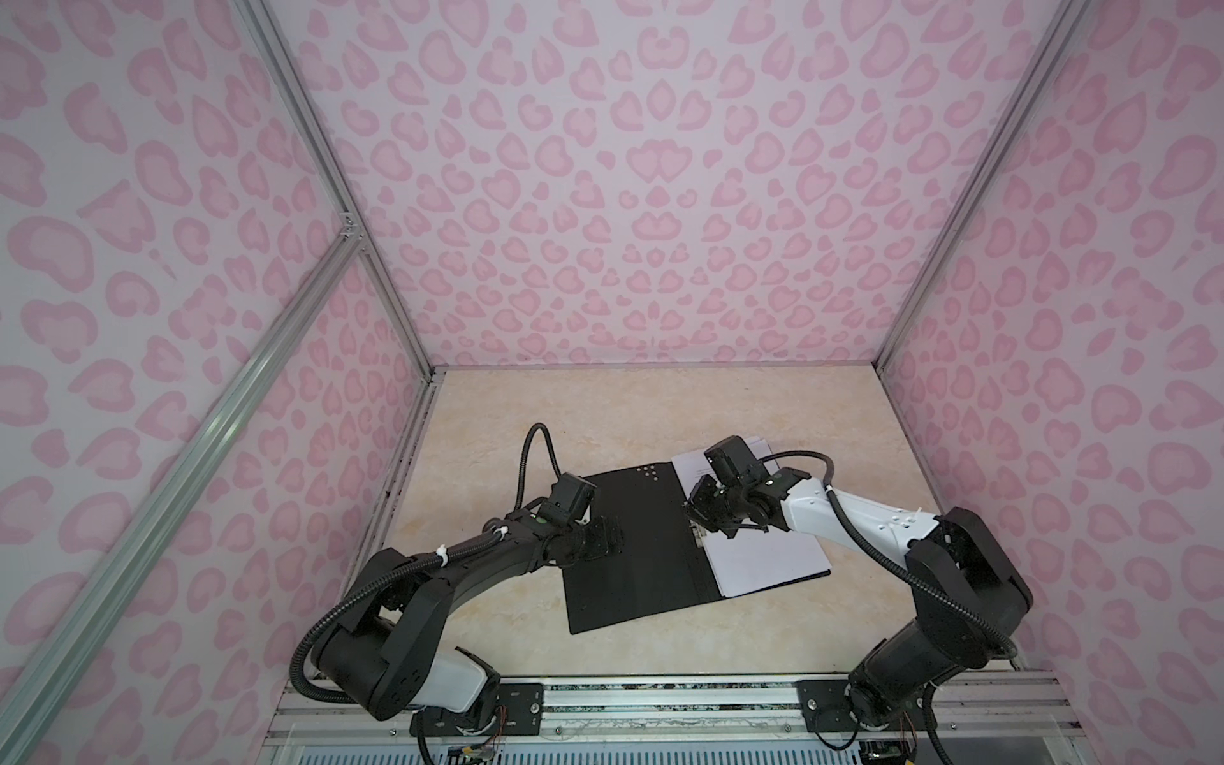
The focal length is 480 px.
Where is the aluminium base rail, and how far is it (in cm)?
(968, 711), 74.7 cm
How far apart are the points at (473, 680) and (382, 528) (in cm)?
47.7
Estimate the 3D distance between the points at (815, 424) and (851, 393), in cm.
16.0
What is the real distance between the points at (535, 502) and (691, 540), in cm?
35.2
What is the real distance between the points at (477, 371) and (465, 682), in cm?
79.5
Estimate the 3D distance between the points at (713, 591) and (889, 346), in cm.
77.8
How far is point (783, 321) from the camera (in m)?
1.168
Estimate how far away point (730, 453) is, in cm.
70.7
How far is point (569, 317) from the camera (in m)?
1.158
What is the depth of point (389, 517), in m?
0.992
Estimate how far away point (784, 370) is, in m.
1.233
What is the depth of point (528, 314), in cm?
114.8
